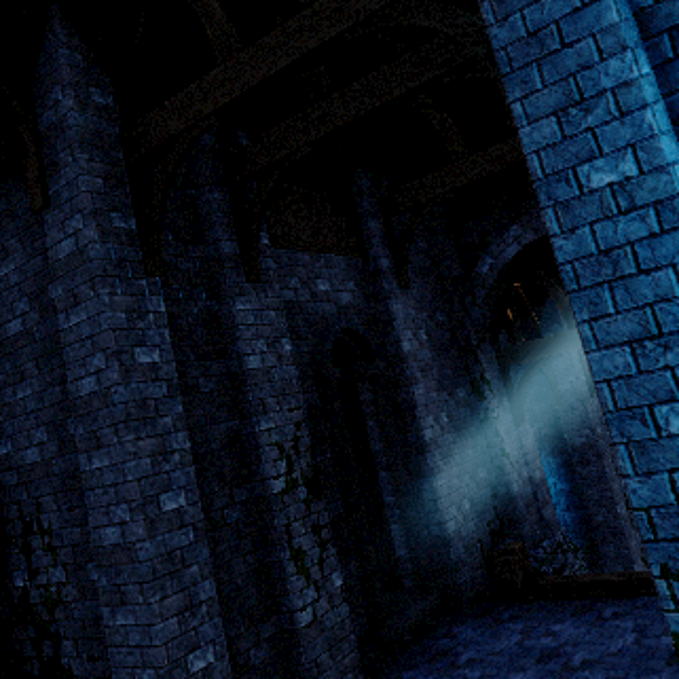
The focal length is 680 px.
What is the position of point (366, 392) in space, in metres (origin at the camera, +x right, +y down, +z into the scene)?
(0.42, 0.77, 10.75)

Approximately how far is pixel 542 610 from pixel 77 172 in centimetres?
872

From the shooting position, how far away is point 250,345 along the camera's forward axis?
27.6 feet

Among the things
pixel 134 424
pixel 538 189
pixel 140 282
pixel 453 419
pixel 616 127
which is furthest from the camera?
pixel 453 419

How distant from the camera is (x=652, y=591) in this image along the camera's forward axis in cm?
981

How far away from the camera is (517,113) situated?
4.29m

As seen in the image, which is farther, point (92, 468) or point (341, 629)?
point (341, 629)

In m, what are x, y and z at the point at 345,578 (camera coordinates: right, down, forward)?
(0.07, 3.10, 9.27)

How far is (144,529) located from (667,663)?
5.80 m

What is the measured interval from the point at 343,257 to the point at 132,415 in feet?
17.6

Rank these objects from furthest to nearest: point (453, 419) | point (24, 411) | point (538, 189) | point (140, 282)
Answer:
1. point (453, 419)
2. point (24, 411)
3. point (140, 282)
4. point (538, 189)

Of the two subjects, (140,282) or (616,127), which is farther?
(140,282)

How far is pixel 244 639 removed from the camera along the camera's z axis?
7.65 metres

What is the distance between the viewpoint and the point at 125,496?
666 centimetres

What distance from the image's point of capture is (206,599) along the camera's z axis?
7000 millimetres

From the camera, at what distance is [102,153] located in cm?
721

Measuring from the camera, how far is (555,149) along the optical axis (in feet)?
13.7

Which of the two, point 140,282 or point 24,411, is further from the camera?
point 24,411

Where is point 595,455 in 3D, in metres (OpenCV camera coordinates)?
(6.92, 3.05, 18.79)

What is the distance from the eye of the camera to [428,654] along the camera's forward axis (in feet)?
31.7

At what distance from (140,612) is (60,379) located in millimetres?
2716

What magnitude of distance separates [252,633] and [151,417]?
2.73 metres

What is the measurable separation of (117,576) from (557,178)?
17.9 ft
